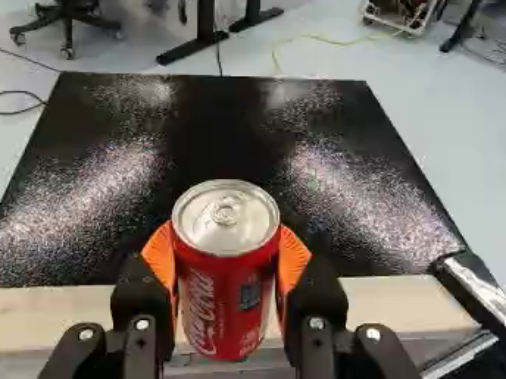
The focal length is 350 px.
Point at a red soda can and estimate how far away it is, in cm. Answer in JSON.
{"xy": [225, 307], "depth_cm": 18.2}
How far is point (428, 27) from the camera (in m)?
2.819
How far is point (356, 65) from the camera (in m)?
2.282
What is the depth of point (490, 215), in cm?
148.8
